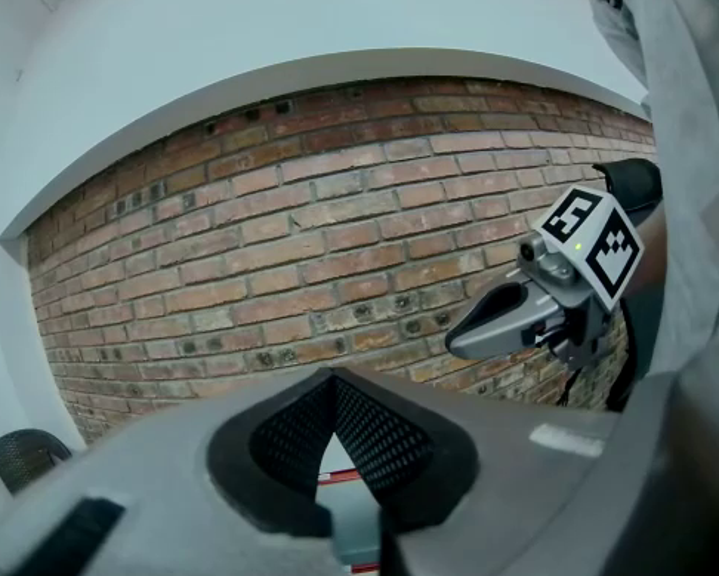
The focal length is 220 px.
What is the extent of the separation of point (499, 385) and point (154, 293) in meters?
0.97

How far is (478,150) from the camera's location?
49.3 cm

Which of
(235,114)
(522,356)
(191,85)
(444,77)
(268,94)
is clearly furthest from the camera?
(522,356)

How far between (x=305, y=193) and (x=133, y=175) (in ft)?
1.65

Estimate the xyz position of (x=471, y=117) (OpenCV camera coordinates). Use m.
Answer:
(0.317, -0.442, 0.479)

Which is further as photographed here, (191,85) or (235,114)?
(235,114)

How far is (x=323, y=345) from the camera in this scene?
50.3 centimetres

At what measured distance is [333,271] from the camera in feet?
1.59

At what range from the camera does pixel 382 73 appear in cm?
37.2

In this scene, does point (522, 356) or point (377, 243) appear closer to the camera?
point (377, 243)

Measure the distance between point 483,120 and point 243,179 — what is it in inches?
25.56

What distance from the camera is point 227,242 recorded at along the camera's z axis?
0.44m

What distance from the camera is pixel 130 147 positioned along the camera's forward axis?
1.000 feet

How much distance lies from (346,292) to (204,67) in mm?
571

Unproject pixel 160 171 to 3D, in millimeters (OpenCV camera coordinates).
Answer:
(-504, -294, 387)

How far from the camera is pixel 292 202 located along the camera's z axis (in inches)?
17.79

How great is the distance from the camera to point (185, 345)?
1.503 feet
